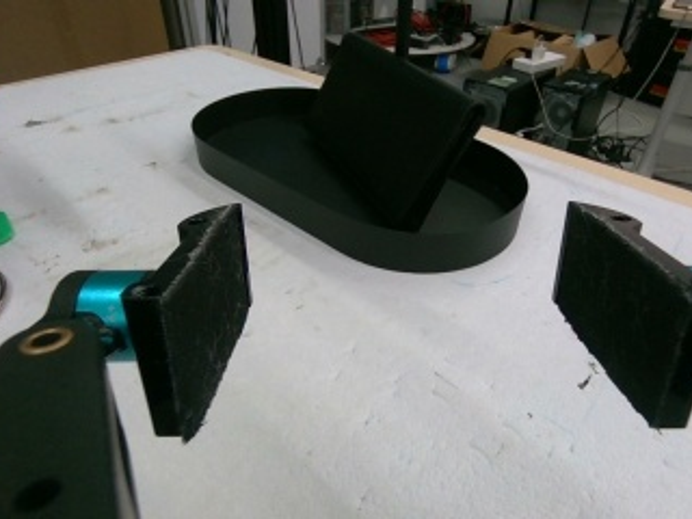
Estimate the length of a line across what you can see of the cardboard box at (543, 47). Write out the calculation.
True size: about 64.6 cm
Edge pixels: (488, 44), (622, 52)
Apparent size = sqrt((622 - 488)^2 + (52 - 44)^2) = 134 px
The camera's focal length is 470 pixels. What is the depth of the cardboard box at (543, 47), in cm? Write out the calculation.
Distance from the camera = focal length * true size / apparent size = 470 * 64.6 / 134 = 226.6 cm
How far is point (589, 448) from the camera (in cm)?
19.8
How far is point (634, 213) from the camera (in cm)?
35.3
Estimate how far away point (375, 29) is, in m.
2.842
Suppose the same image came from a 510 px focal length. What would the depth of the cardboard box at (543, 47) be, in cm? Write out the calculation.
Distance from the camera = focal length * true size / apparent size = 510 * 64.6 / 134 = 245.9 cm
